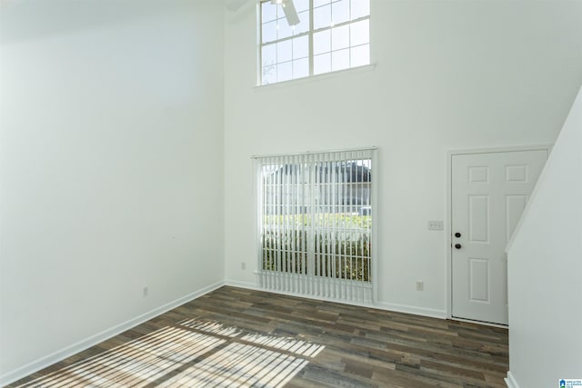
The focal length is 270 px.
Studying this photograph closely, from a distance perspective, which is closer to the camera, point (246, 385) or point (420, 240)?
point (246, 385)

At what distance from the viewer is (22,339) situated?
2.20 metres

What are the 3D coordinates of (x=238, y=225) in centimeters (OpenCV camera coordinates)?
(-86, 53, 451)

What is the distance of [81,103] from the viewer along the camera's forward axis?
2604 mm

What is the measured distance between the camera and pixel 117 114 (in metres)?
2.94

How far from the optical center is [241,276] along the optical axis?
4.48 metres

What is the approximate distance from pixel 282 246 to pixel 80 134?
281cm

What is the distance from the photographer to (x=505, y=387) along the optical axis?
2057 mm

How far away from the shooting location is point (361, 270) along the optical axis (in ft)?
12.1

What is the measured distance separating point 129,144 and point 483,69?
4147mm

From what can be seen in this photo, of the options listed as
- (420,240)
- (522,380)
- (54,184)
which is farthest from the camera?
(420,240)

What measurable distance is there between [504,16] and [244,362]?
15.0 ft

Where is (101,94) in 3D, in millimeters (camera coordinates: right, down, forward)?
(-1930, -1009, 2779)

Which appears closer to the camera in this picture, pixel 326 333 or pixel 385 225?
pixel 326 333

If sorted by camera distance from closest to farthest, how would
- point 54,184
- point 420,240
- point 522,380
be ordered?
point 522,380
point 54,184
point 420,240

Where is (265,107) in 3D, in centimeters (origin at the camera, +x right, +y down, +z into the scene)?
(-41, -137, 433)

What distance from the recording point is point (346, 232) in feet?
12.4

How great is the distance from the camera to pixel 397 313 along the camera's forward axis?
346cm

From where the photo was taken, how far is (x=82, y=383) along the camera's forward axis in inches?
84.0

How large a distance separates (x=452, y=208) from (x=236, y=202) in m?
3.10

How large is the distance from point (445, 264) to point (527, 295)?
151 cm

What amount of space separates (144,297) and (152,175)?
4.75 ft

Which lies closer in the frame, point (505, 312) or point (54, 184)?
point (54, 184)
